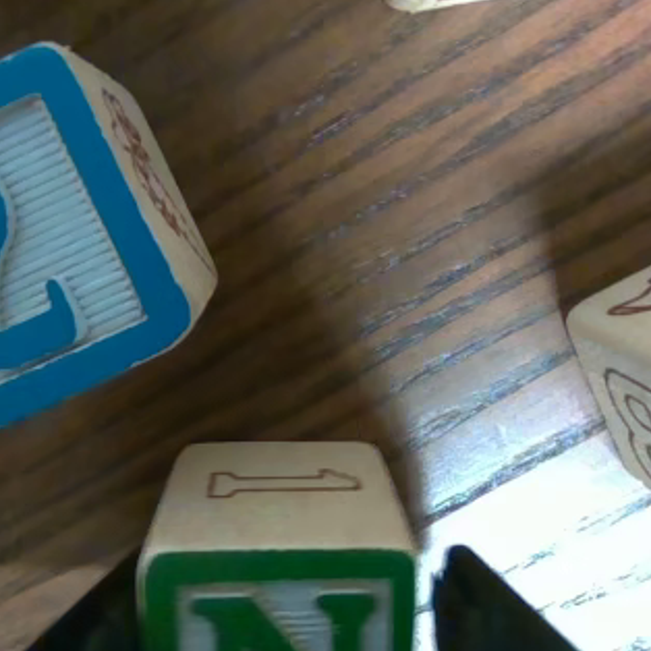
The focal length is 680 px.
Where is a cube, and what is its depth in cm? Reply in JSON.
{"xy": [278, 550], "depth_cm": 7.0}
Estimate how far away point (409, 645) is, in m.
0.072
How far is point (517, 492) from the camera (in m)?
0.103
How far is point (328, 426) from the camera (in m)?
0.099
